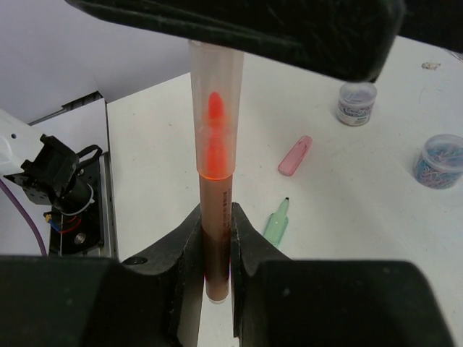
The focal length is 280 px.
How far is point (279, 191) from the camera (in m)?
0.451
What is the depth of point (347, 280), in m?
0.033
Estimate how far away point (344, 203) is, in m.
0.418
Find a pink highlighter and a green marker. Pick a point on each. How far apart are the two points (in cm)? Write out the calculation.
Pink highlighter: pixel (288, 165), depth ≈ 46.2 cm
Green marker: pixel (277, 223), depth ≈ 41.0 cm
Gap across the image ≈ 9.0 cm
Depth gap = 46.2 - 41.0 = 5.2 cm
Straight-line distance = sqrt(gap across the image^2 + depth gap^2) = sqrt(9.0^2 + 5.2^2) = 10.4 cm
